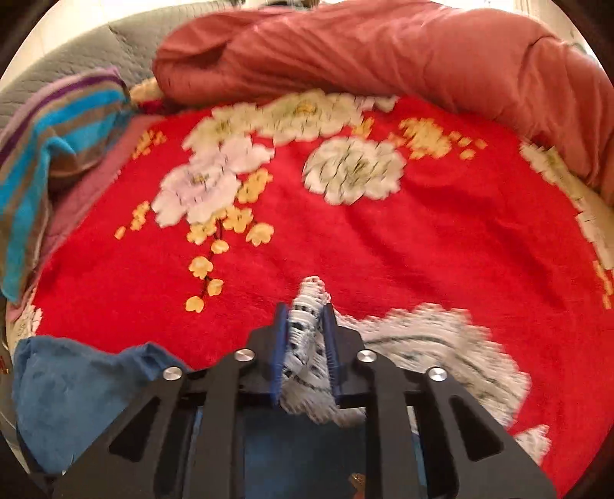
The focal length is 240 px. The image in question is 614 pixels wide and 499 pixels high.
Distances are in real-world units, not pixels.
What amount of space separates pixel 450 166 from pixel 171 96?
673 millimetres

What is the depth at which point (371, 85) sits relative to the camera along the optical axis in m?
0.302

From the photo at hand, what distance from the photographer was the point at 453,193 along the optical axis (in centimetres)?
18.8

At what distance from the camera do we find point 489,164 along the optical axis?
0.202m

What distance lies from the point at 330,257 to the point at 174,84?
0.626m

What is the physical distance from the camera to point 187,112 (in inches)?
18.04

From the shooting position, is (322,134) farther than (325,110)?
No

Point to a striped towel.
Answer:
(49,154)

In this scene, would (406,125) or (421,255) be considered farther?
(406,125)

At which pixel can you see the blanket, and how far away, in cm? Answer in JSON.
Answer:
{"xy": [383, 250], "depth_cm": 17.0}

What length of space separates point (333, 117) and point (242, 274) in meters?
0.255

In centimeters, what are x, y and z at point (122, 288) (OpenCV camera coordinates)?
(-18.5, 3.7, 18.5)

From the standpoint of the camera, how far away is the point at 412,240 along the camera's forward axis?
0.170 m

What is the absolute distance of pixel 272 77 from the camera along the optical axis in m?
0.373

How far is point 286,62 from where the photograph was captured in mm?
326

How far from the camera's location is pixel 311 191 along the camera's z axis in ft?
0.704

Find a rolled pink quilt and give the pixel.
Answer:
[383,49]

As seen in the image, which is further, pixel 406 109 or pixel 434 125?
pixel 406 109

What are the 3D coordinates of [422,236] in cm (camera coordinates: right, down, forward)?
(9.4, -1.3, 17.1)

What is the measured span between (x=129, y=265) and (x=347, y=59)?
428 millimetres
